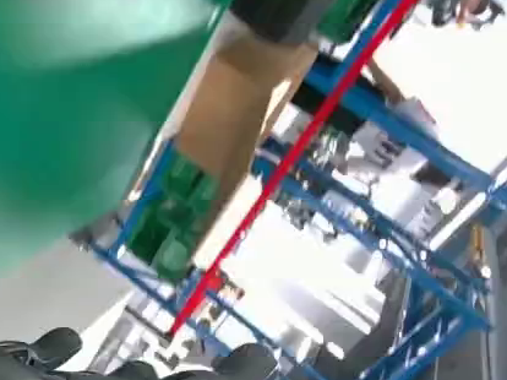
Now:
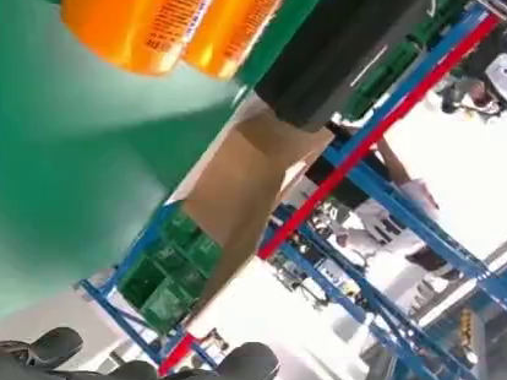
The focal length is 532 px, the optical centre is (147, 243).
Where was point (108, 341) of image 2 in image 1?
[122, 295]
